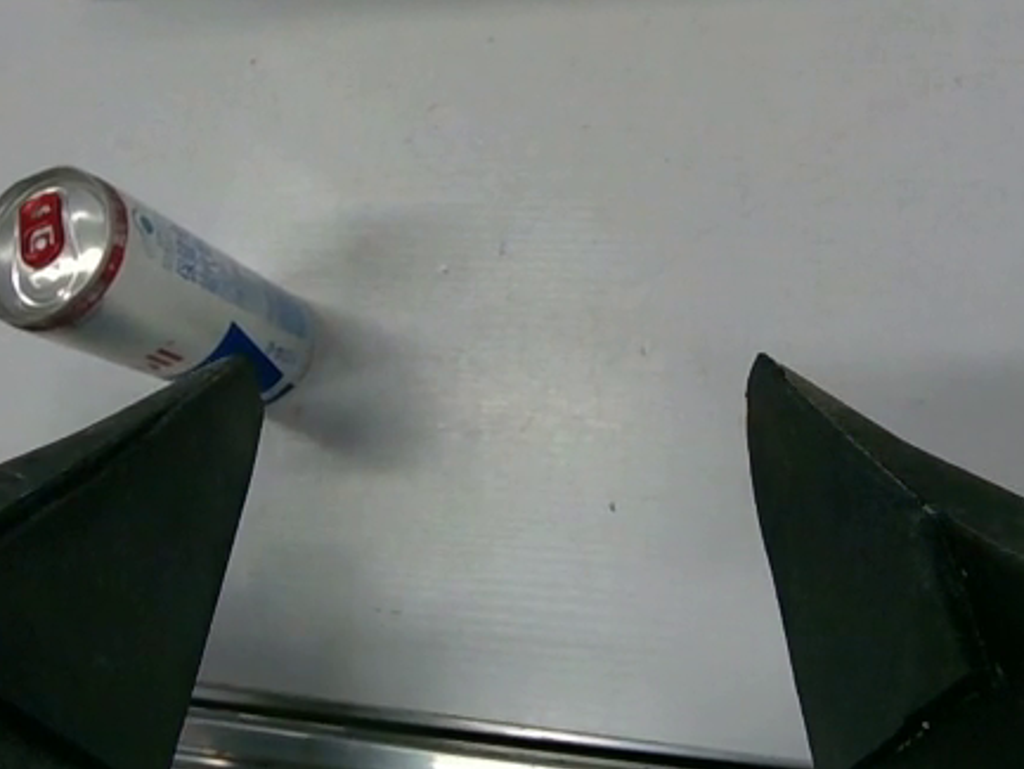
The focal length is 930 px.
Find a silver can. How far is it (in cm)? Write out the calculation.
Position in the image: (79, 266)
Opposite edges: (112, 361), (179, 228)
Apparent size = sqrt((179 - 112)^2 + (361 - 228)^2) = 149 px
True size: about 4.8 cm
Depth = focal length * true size / apparent size = 930 * 4.8 / 149 = 30.0 cm
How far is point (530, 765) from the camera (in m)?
0.321
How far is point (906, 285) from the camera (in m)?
0.340
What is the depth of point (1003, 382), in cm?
32.1
